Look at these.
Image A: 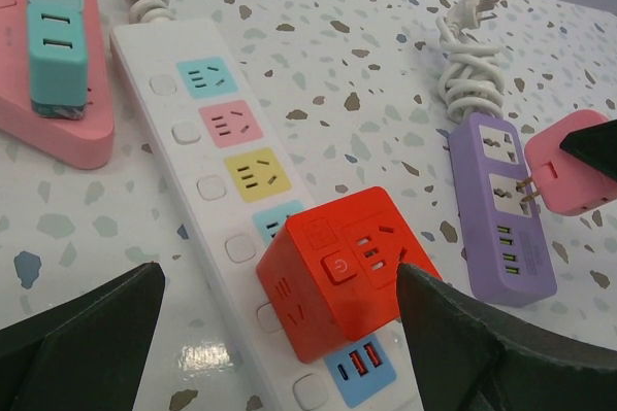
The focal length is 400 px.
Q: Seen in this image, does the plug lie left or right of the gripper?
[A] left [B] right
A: [B] right
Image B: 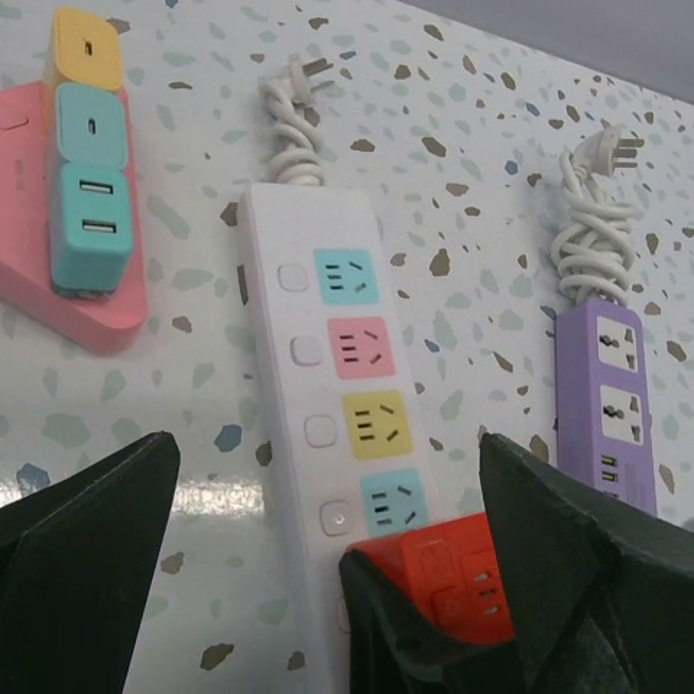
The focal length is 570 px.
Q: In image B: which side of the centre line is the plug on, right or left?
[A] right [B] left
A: [A] right
